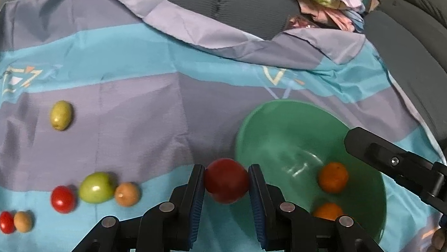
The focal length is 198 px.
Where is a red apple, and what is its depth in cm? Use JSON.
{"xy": [225, 180], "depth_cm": 11.0}
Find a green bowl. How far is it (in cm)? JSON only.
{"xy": [261, 123], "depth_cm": 24.2}
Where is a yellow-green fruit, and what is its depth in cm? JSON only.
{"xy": [61, 115], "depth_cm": 20.3}
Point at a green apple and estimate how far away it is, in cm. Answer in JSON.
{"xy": [96, 187], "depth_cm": 16.1}
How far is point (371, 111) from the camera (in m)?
0.46
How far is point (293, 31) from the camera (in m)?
0.50
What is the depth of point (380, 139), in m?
0.09
